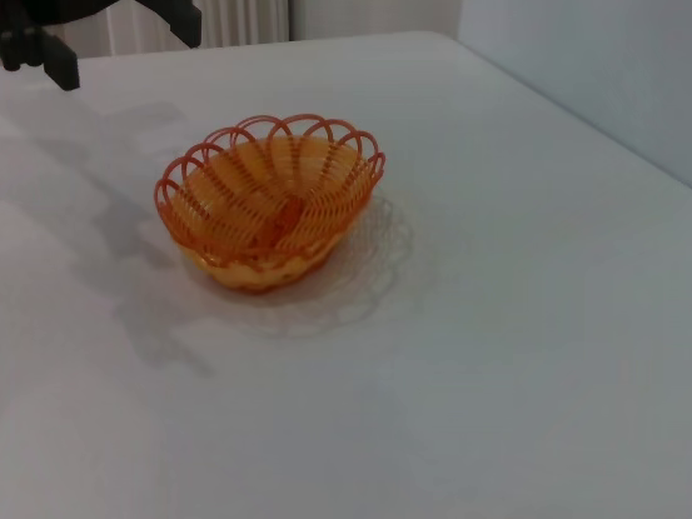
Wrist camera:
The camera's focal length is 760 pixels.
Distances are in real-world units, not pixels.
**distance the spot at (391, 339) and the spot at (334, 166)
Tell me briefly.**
148 mm or so.

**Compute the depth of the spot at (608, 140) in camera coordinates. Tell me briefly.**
Depth: 633 mm.

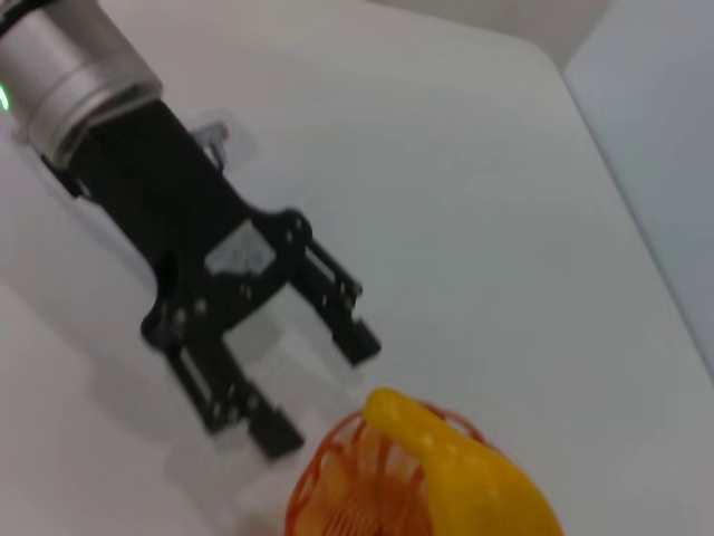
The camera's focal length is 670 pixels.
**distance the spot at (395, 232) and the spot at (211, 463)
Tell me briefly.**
197 mm or so.

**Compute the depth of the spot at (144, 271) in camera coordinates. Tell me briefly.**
Depth: 360 mm.

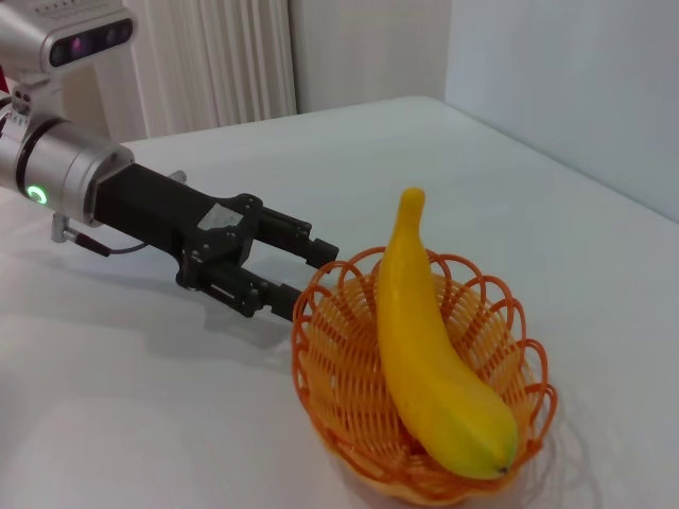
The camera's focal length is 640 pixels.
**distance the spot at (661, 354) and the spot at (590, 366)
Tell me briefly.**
45 mm or so.

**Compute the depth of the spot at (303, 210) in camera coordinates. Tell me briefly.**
Depth: 553 mm.

